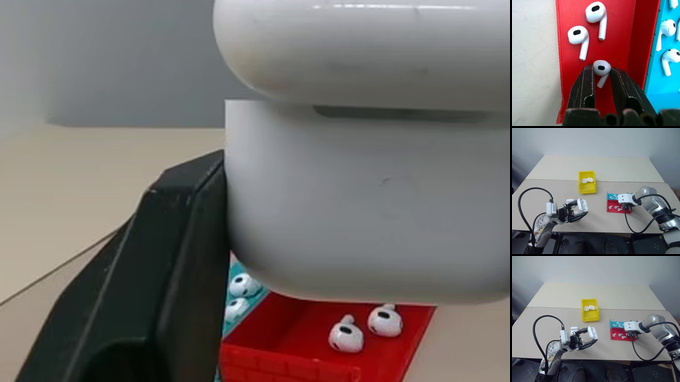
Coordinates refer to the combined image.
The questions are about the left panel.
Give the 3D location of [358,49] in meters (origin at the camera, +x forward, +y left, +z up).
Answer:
(0.071, -0.012, 0.017)

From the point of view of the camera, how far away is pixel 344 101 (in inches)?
3.06

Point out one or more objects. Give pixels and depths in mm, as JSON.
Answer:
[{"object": "white case", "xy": [395, 140], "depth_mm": 82}]

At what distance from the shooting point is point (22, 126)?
94.9 cm

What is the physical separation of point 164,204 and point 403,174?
0.032 m

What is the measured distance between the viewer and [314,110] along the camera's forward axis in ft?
0.273

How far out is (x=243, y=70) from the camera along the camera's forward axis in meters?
0.077

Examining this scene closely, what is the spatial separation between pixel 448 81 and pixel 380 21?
11 millimetres

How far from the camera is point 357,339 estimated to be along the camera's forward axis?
0.308 meters

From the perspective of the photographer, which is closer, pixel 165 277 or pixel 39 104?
pixel 165 277

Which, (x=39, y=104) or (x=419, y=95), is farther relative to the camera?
(x=39, y=104)

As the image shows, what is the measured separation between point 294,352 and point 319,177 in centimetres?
24.9

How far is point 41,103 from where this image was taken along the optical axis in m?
0.972

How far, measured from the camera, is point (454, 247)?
0.083m

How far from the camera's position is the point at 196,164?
92 mm

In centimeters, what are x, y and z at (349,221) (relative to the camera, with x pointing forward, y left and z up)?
(8.6, -1.3, -0.4)
